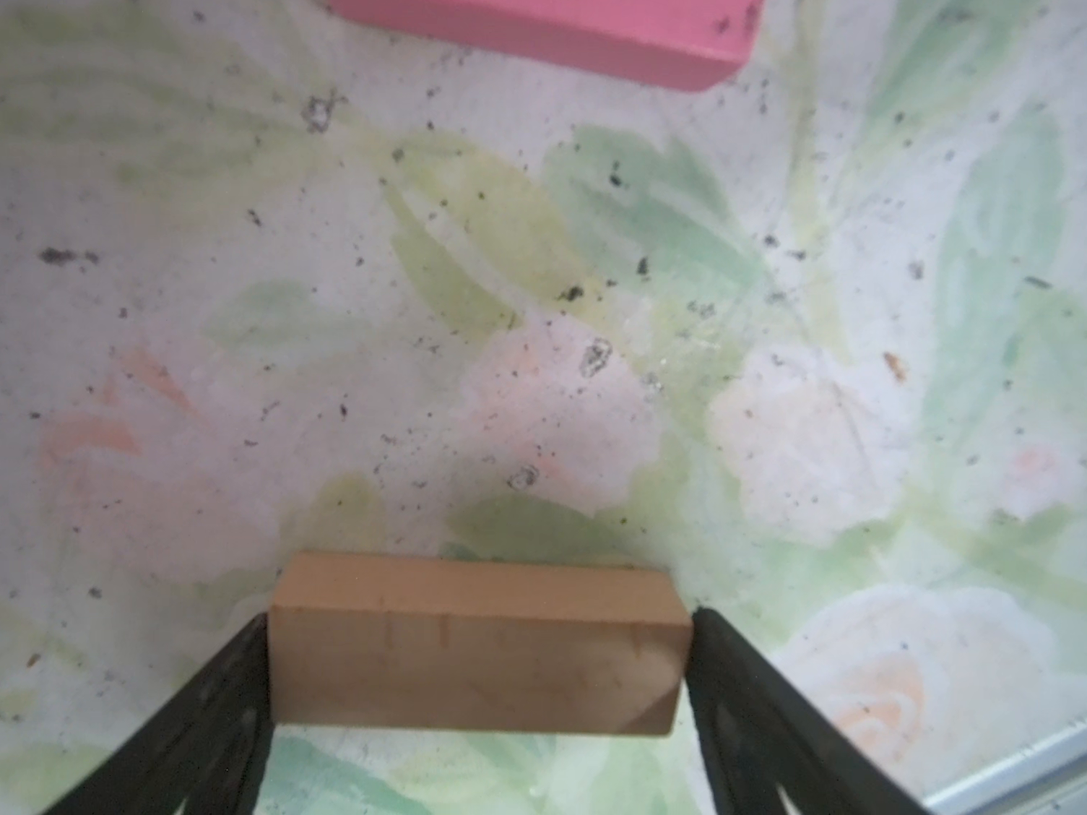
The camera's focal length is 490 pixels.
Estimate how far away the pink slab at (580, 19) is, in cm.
7.1
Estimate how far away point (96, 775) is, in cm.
6.0
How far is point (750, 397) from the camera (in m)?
0.09
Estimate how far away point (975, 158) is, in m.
0.09
